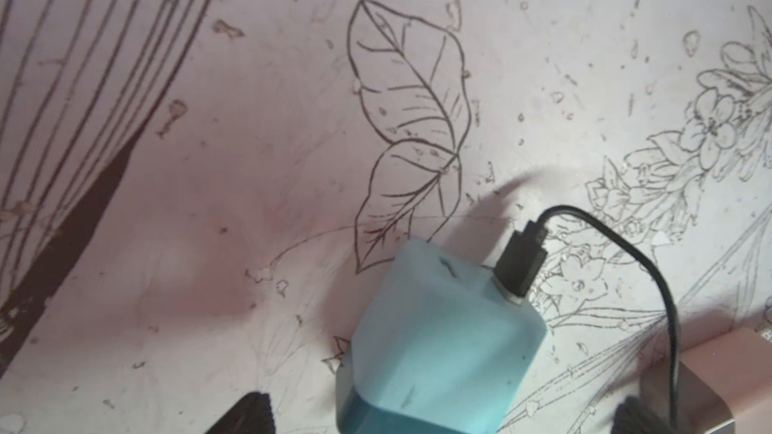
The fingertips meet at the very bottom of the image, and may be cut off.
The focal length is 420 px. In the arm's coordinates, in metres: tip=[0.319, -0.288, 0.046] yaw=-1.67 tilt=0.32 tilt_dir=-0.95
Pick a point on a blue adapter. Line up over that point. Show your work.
Blue adapter: pixel (436, 366)
Going straight down, the gripper lands at: (438, 394)
Error right in the image ≈ -0.001 m
Error up in the image ≈ 0.007 m
Image right, in the arm's axes = (cos(yaw), sin(yaw)) = (cos(-1.67), sin(-1.67)) = (-0.099, -0.995)
Image up, in the arm's axes = (-sin(yaw), cos(yaw)) = (0.995, -0.099)
Move = error right × image right + error up × image up = -0.001 × (-0.099, -0.995) + 0.007 × (0.995, -0.099) = (0.007, 0.000) m
Goal = tip + move = (0.319, -0.288) + (0.007, 0.000) = (0.326, -0.288) m
Length of the move = √(0.007² + 0.000²) = 0.007 m
Lined up before moving (within 0.02 m)? 0.007 < 0.02, so yes
